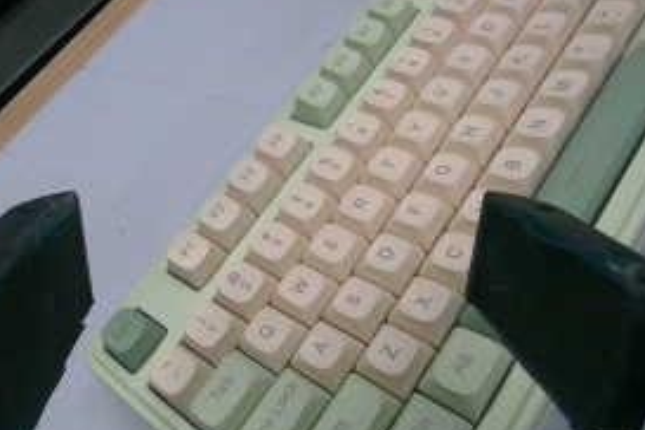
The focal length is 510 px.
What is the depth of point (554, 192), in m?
0.158
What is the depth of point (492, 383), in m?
0.139
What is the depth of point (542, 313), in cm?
8.4
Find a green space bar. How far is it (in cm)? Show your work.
Pixel: (598, 152)
Endpoints: (587, 114), (635, 144)
Apparent span = sqrt((635 - 587)^2 + (144 - 114)^2) = 57 px
Actual span ≈ 1.7 cm
Depth = focal length * actual span / apparent span = 510 * 1.7 / 57 = 15.2 cm
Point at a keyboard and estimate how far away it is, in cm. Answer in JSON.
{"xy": [296, 346], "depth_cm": 16.7}
